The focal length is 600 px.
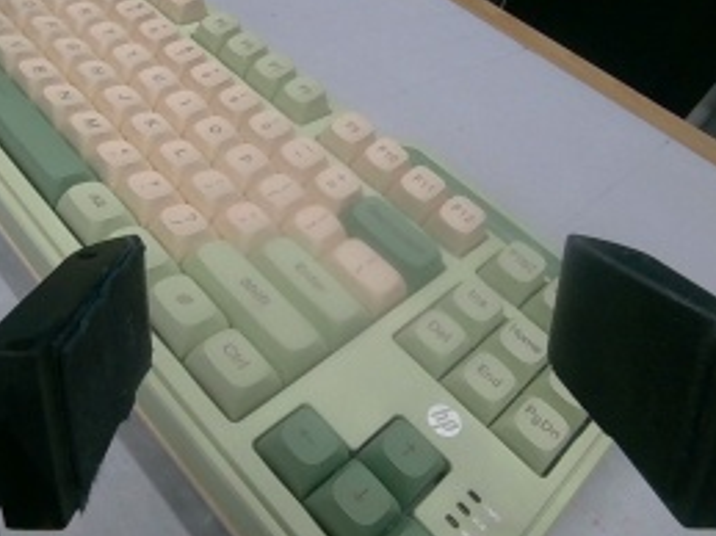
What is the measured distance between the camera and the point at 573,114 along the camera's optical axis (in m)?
0.40

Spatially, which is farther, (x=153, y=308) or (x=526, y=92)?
(x=526, y=92)

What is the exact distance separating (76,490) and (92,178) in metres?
0.15

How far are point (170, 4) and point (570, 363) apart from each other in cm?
25.2

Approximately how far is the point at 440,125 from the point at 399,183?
5.01 inches

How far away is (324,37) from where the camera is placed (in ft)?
1.22

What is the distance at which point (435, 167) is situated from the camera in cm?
25.1

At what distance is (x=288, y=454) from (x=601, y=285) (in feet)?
0.29

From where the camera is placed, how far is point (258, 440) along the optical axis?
0.512 feet

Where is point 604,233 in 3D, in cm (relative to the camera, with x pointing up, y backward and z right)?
(1.8, -31.3, 12.3)

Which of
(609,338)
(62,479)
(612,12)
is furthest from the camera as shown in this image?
(612,12)

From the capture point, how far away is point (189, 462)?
0.16m

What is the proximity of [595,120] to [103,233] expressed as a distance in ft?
1.09

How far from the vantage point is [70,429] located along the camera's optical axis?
0.222ft

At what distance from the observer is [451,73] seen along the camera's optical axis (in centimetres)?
39.0

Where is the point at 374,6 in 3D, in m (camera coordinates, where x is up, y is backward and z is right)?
(0.187, -0.428, 0.011)

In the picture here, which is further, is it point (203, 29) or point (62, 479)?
point (203, 29)

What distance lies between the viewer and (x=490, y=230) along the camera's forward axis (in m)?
0.23

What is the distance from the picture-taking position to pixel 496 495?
164 mm

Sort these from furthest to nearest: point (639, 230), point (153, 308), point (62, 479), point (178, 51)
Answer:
1. point (639, 230)
2. point (178, 51)
3. point (153, 308)
4. point (62, 479)

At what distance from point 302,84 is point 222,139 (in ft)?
0.16

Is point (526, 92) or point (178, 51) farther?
point (526, 92)

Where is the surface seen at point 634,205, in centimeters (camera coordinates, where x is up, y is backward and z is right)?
(3.4, -34.3, 15.0)
